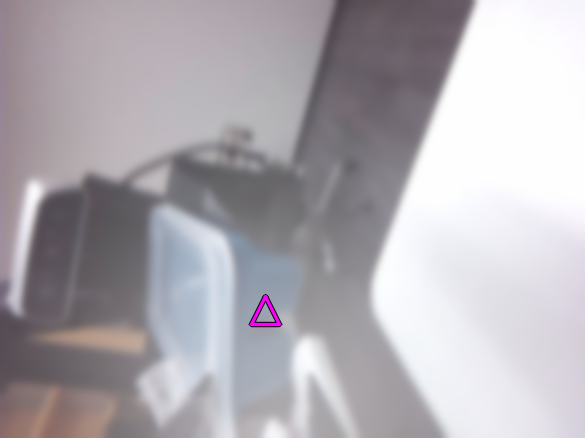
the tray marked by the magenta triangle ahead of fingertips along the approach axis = 4.1 cm
